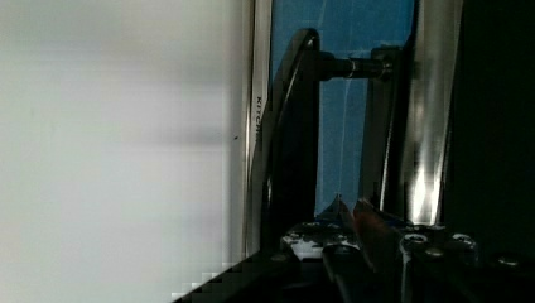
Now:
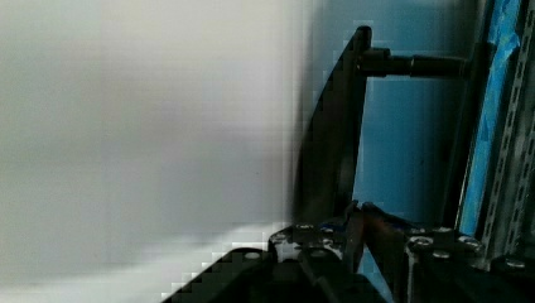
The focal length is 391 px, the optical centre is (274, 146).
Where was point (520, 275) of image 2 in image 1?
on the gripper
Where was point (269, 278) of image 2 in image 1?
on the gripper
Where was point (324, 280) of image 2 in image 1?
on the gripper
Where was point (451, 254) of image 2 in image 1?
on the gripper
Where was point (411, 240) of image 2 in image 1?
on the gripper
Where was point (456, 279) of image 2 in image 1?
on the gripper
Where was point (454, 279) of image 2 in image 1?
on the gripper
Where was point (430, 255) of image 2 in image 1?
on the gripper
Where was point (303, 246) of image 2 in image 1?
on the gripper
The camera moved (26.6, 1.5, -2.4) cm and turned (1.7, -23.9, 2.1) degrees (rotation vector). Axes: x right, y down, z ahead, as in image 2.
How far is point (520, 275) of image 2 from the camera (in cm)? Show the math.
In image 1: it moves with the camera, so can't triangulate
Depth by eye ≈ 10.1 cm
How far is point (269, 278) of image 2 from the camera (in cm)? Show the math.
In image 1: it moves with the camera, so can't triangulate
Depth by eye ≈ 10.9 cm
